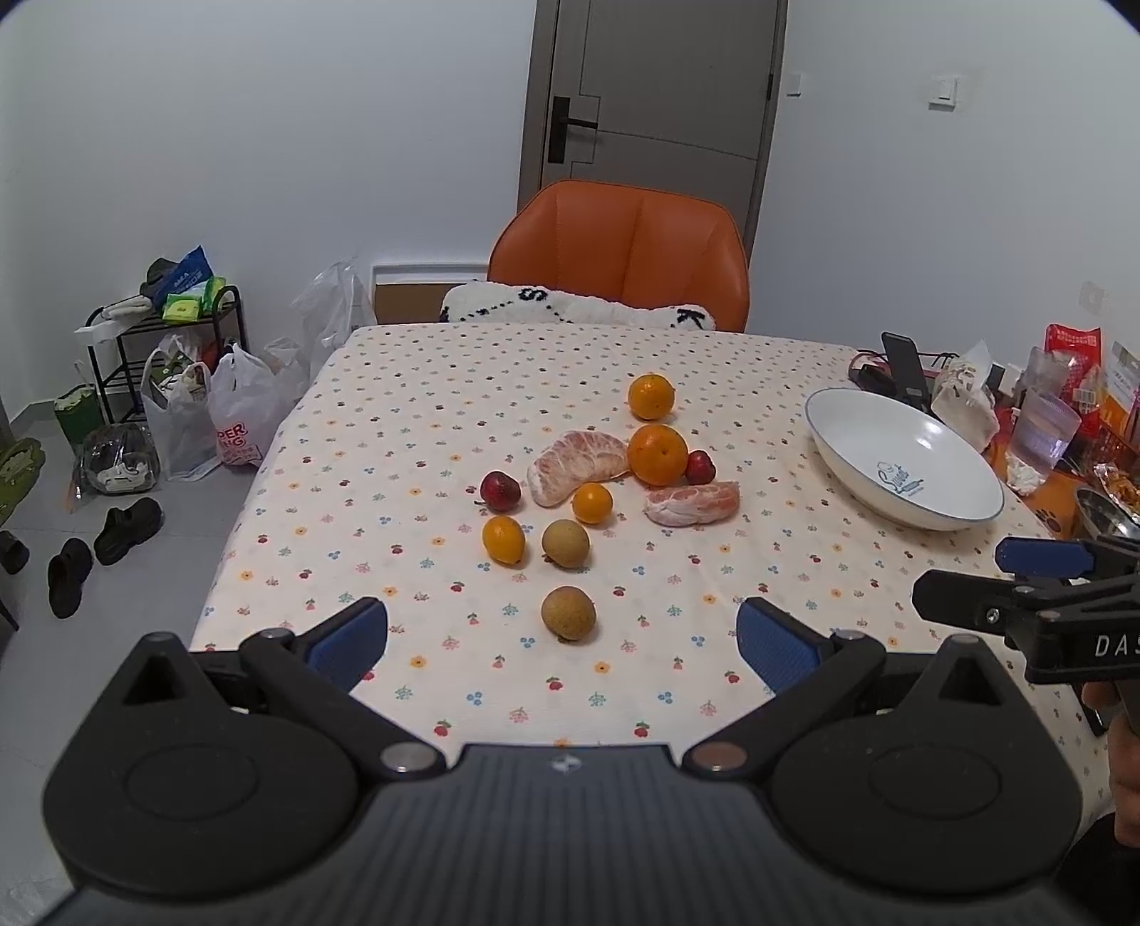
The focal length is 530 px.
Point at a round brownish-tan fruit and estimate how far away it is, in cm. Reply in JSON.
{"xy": [568, 612], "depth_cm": 25.1}
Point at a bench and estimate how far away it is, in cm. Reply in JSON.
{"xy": [397, 398], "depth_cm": 44.6}
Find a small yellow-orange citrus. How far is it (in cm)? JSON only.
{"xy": [502, 539], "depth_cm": 29.2}
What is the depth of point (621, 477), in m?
0.380
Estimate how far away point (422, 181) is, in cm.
151.0
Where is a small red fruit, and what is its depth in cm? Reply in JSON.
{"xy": [700, 466], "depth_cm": 36.9}
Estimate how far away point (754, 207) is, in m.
1.722
